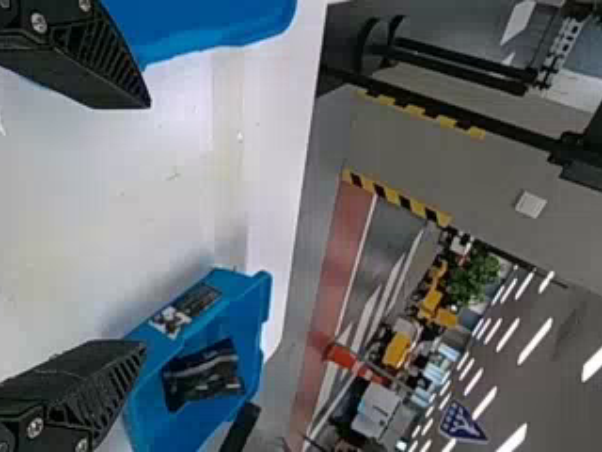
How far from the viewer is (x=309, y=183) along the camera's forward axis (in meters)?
2.558

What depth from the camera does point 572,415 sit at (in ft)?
14.622

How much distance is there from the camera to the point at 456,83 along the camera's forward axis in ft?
8.419

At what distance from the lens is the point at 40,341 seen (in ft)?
1.222

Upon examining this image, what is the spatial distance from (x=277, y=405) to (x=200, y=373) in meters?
4.053

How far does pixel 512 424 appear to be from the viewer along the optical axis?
584.8 centimetres

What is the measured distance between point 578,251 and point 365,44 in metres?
1.642

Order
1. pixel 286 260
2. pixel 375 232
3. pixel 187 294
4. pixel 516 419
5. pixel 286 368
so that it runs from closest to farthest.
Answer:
pixel 187 294 < pixel 286 260 < pixel 286 368 < pixel 375 232 < pixel 516 419

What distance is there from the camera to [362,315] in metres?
5.846

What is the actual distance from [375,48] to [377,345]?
23.265 feet

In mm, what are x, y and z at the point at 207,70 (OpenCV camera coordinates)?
(-92, -154, 401)

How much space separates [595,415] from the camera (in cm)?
405.2

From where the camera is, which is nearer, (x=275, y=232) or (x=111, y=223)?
(x=111, y=223)

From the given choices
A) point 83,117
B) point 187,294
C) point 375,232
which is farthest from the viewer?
point 375,232

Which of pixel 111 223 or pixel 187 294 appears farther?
pixel 187 294

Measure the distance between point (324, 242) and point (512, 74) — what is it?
1.720m

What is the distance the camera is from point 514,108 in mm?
2388

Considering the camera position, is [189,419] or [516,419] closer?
[189,419]

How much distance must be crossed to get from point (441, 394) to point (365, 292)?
4.690 metres

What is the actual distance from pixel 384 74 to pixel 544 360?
5.359 m

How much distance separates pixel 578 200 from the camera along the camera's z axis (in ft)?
6.925

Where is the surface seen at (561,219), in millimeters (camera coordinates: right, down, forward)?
(1411, -36, 2200)

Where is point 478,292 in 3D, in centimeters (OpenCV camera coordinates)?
(436.0, 164.0, 999.1)
